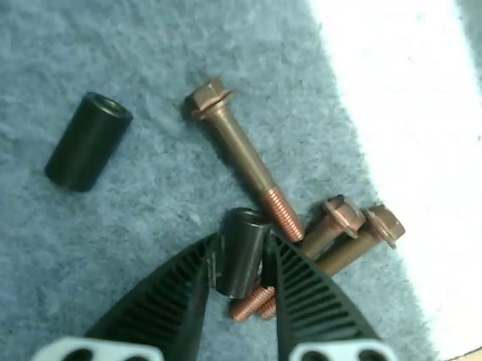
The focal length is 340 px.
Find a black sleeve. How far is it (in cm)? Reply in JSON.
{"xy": [241, 263], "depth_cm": 13.5}
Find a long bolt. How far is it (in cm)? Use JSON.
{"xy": [241, 158], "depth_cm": 13.1}
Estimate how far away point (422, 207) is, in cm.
15.4
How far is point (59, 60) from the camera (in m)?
0.125
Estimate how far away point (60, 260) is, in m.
0.145
